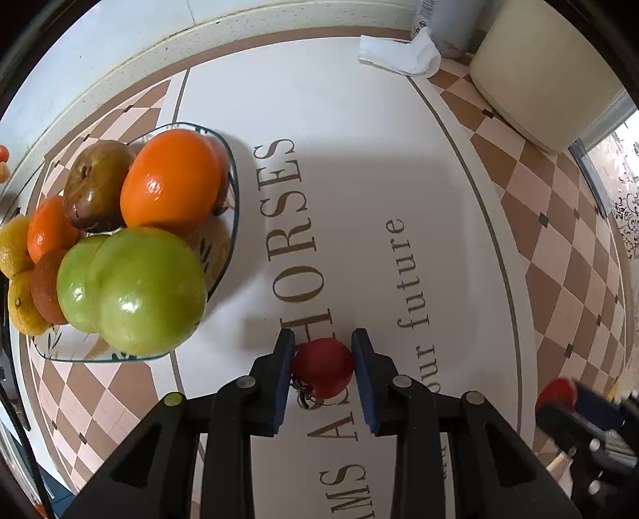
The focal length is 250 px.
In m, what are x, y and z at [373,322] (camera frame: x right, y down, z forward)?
(0.029, 0.029, 0.133)

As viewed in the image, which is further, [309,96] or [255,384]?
[309,96]

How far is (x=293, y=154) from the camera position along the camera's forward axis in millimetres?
154

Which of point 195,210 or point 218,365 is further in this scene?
point 218,365

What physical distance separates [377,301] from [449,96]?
225mm

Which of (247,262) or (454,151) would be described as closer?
(247,262)

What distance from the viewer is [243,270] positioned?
0.137 m

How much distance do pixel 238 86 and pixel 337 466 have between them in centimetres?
31.2

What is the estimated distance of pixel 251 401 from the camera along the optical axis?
0.227ft

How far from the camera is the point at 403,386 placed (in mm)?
73

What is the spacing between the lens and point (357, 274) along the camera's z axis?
139mm

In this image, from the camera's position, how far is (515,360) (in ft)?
0.421

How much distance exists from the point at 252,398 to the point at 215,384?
7.1 centimetres

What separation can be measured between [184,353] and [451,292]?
0.170 m

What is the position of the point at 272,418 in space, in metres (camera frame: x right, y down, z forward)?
(-0.015, 0.044, 0.063)

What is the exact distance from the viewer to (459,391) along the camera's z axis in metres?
0.125

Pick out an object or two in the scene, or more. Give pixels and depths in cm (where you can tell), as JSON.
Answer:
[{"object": "crumpled white tissue", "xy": [399, 54]}, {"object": "brown pear", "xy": [96, 188]}, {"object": "glass fruit dish", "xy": [234, 224]}, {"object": "small red tomato", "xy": [324, 368], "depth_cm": 10.3}]

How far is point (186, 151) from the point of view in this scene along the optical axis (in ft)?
0.290
